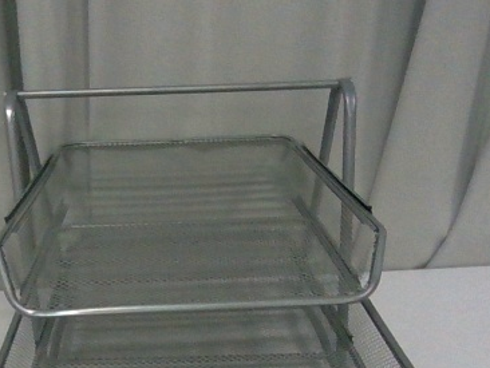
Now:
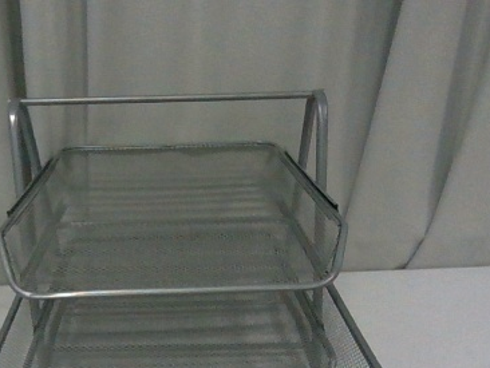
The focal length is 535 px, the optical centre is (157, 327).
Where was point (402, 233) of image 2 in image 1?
[424, 231]
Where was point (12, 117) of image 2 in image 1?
[9, 111]
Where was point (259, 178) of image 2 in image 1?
[273, 174]
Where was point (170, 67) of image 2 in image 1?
[179, 55]
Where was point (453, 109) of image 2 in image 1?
[482, 98]
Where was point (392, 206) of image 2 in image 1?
[415, 203]
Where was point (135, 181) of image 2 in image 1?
[141, 179]
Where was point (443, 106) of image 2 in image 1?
[472, 95]
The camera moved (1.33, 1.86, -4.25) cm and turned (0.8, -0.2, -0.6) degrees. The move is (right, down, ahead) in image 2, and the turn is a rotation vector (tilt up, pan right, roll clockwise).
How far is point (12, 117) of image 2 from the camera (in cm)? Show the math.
Match in image 1: (9, 111)
Lens distortion: small
Corrected for the turn = (9, 111) rotated by (-0.8, 0.2, 0.6) degrees = (14, 118)
Parallax in x = 14 - 12 = 2 px, too small to triangulate
Estimated depth: about 49.5 cm
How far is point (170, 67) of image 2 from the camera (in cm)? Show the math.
Match in image 1: (179, 55)
Lens distortion: small
Corrected for the turn = (179, 55) rotated by (-0.8, 0.2, 0.6) degrees = (184, 65)
Parallax in x = 184 - 170 = 14 px
Pixels from centre = 184 - 157 = 27 px
Depth = (focal length * move right - pixels from centre * move ahead) / parallax = (535 * 1.33 - 27 * (-4.25)) / 14 = (711.55 - (-114.75)) / 14 = 826.3 / 14 = 59.0 cm
